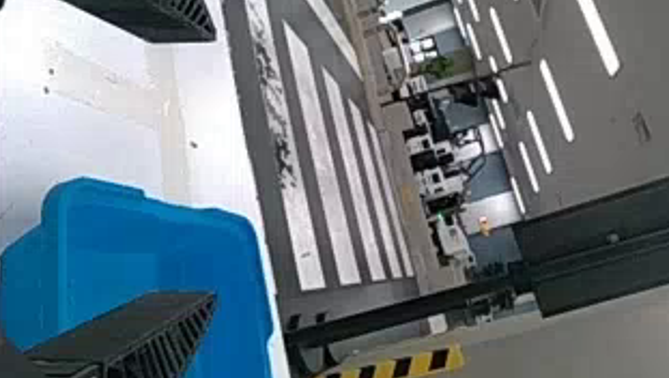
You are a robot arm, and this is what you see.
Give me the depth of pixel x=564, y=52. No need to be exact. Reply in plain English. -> The camera is separated from pixel x=564, y=52 by 5.37 meters.
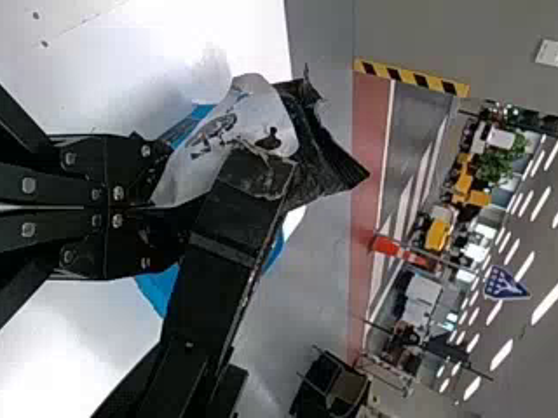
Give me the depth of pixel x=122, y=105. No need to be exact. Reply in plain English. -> The camera is separated from pixel x=122, y=105 by 0.40 meters.
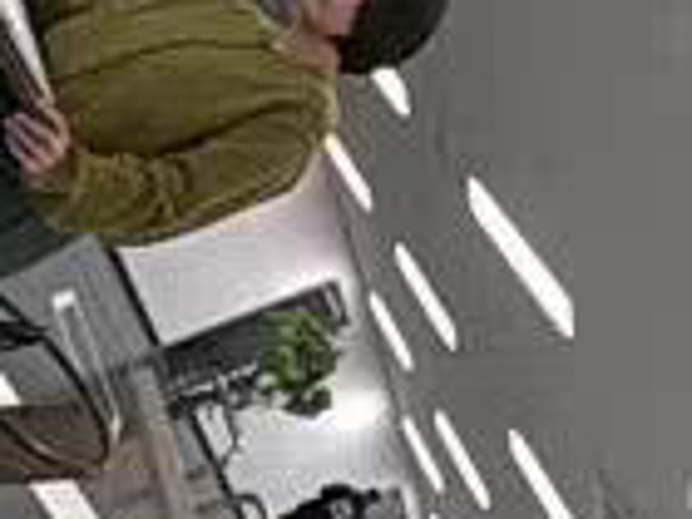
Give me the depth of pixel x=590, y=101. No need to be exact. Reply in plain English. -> The camera is separated from pixel x=590, y=101 by 4.70 meters.
